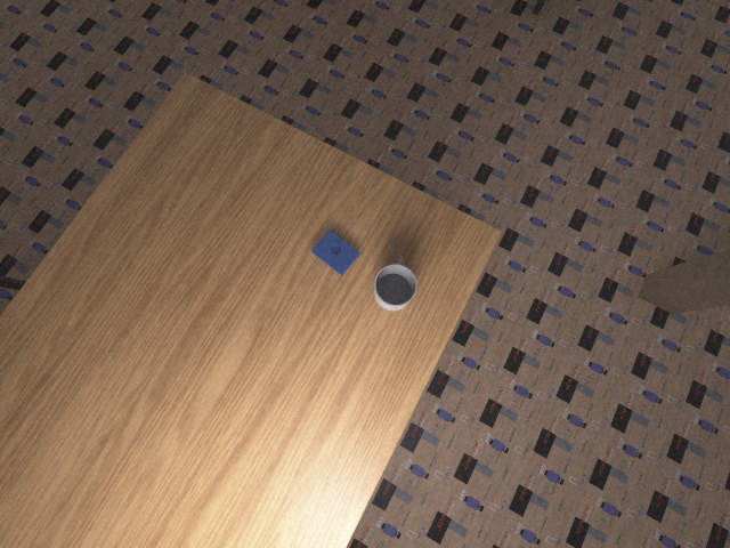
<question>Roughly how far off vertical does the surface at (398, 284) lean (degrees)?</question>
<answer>90 deg</answer>
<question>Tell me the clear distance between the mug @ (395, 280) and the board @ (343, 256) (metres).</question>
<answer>0.07 meters</answer>
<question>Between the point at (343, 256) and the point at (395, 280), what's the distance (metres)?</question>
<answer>0.14 meters</answer>
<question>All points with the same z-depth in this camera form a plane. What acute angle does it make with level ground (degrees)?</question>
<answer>13 deg</answer>
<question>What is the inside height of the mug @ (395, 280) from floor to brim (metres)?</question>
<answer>0.08 meters</answer>
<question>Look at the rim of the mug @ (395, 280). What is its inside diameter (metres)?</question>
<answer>0.09 meters</answer>
